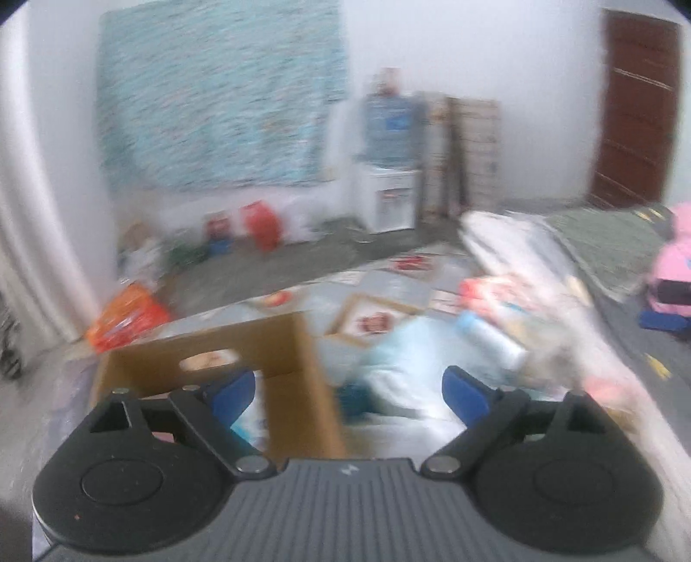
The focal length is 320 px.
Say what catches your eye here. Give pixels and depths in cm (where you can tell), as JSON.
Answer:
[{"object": "pink toy", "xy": [673, 276]}, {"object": "orange bag", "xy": [128, 317], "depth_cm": 116.3}, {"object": "cardboard box", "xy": [302, 368]}, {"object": "water dispenser", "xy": [388, 172]}, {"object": "pale blue plastic bag", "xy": [401, 359], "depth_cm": 31.8}]

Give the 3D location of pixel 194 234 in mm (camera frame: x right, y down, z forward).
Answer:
(-861, -345, 1653)

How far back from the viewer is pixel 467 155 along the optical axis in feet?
5.35

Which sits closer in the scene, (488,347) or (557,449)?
(557,449)

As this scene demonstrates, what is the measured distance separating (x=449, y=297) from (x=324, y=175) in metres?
1.34

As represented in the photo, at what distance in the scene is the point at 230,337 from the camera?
376mm

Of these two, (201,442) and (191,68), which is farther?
(191,68)

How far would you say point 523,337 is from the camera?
0.41 metres

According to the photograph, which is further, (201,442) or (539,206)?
(539,206)

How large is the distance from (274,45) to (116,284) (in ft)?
4.66

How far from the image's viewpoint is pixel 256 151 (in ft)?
4.92

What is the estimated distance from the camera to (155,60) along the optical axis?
3.448ft

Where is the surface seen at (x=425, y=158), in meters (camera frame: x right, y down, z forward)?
(0.413, -0.742, 1.611)

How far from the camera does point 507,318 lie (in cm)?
43.4

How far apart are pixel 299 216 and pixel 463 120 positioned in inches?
41.48

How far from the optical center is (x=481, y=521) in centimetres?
4.3

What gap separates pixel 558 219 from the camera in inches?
25.11

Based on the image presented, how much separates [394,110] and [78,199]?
5.060ft
